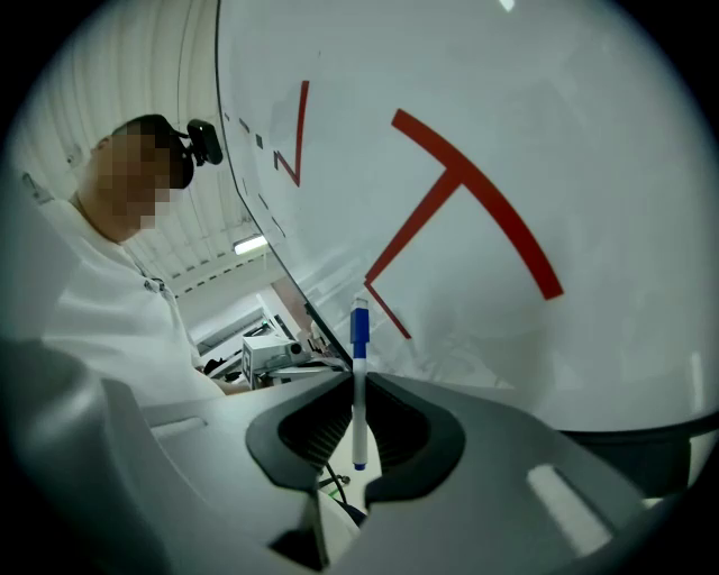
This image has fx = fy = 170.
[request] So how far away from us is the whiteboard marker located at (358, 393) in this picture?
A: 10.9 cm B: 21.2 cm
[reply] A
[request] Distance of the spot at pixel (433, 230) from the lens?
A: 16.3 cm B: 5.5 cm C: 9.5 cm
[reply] C
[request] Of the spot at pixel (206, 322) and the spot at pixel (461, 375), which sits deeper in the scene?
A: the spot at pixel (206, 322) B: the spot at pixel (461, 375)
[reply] A
